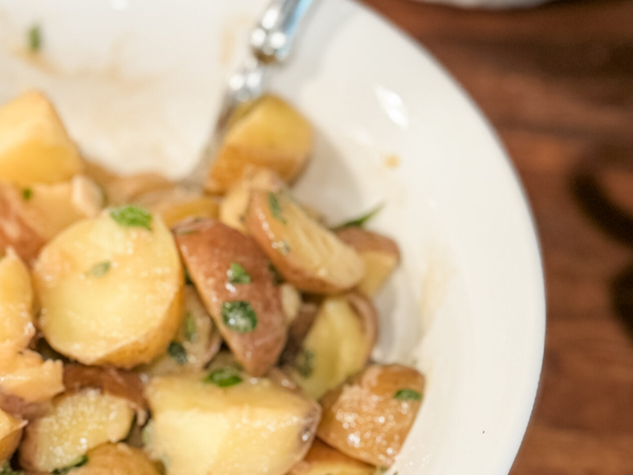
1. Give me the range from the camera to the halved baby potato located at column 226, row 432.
0.43 m
